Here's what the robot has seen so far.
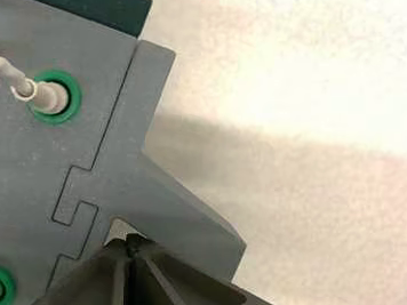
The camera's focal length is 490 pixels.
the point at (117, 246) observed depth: 12.4 centimeters
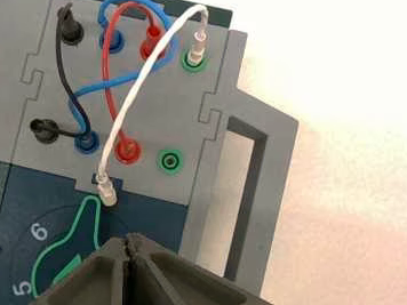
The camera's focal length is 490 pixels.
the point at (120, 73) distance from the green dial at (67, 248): 10.3 centimeters
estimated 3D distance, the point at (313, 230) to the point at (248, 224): 10.9 centimeters
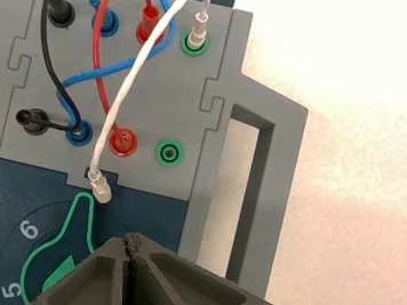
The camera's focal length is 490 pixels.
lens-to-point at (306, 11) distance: 35.5 centimeters
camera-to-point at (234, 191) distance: 34.4 centimeters
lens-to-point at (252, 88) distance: 26.0 centimeters
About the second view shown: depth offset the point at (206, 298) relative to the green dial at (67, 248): -16.3 centimeters
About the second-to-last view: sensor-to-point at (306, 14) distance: 38.1 centimeters
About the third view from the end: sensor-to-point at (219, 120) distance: 21.5 centimeters
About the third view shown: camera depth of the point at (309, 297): 35.1 centimeters
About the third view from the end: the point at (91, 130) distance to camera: 13.3 centimeters
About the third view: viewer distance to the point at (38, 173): 24.1 centimeters
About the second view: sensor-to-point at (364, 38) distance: 38.6 centimeters
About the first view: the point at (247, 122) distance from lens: 21.7 centimeters
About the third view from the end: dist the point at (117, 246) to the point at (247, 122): 10.8 centimeters
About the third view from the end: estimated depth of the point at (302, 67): 21.7 centimeters
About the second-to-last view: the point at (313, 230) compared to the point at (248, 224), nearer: The point at (248, 224)
